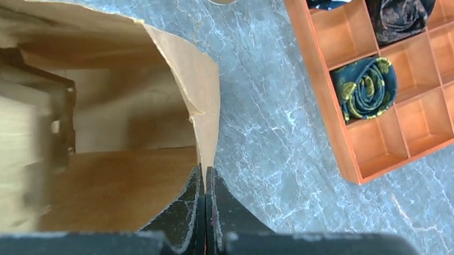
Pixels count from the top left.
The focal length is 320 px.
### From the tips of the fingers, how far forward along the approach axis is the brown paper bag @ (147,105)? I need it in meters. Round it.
About 0.21 m, forward only.

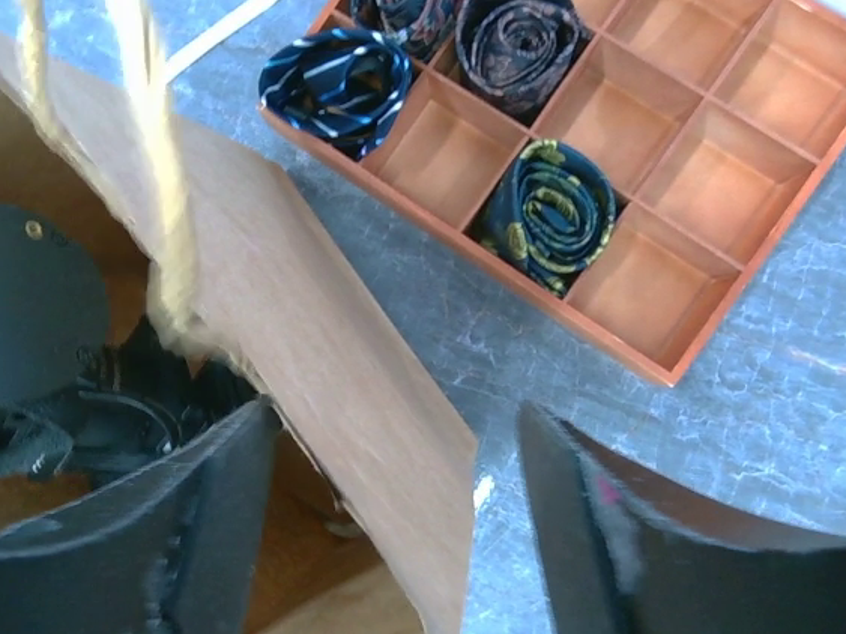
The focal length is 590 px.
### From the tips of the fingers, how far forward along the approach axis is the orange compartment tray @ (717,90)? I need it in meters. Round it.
About 0.32 m, forward only.

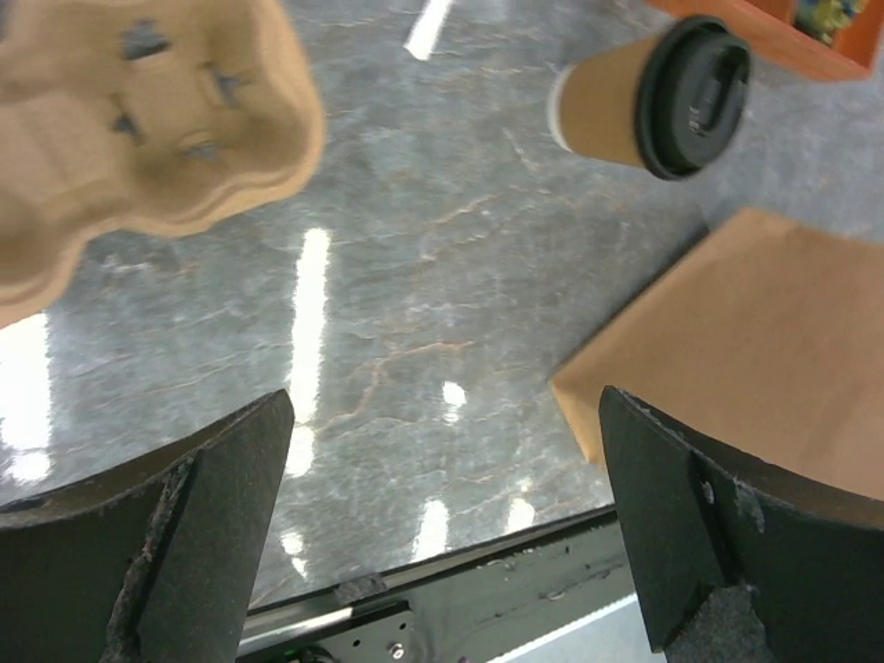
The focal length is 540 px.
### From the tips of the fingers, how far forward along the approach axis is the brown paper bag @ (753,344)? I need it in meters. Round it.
About 0.17 m, forward only.

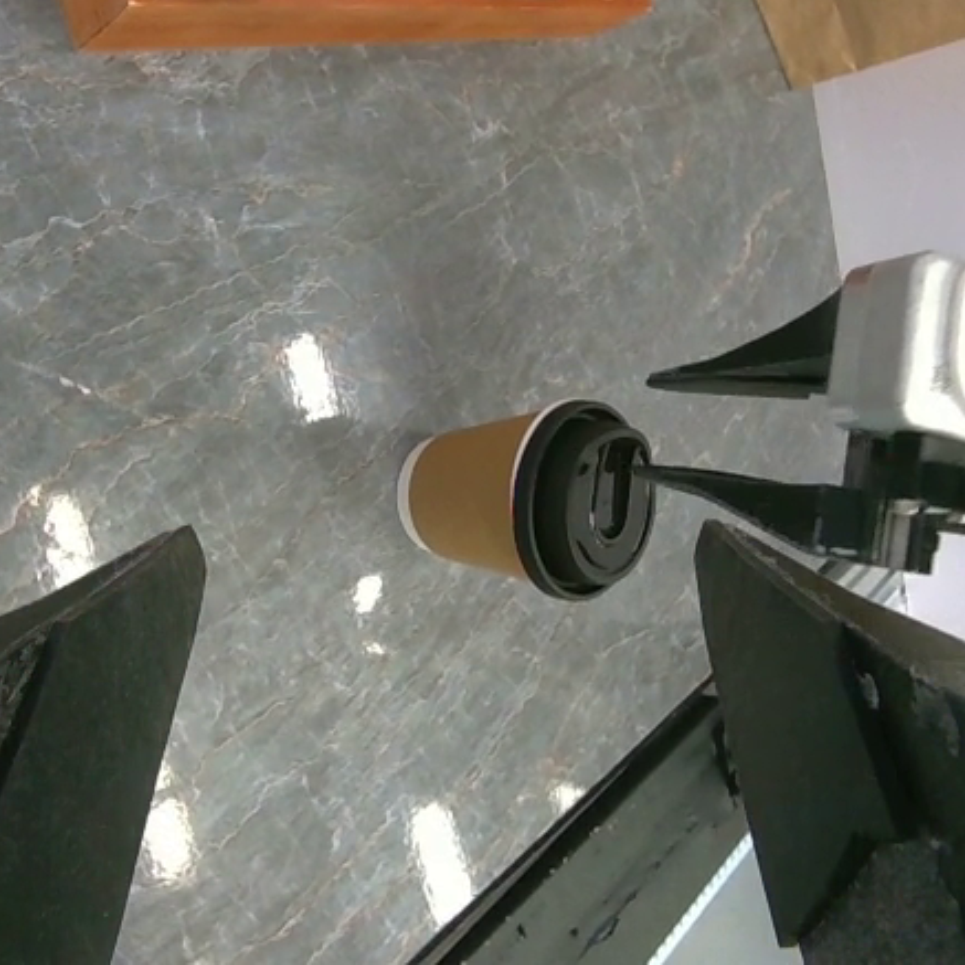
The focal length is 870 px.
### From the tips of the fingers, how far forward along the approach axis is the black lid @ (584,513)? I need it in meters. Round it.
About 0.13 m, forward only.

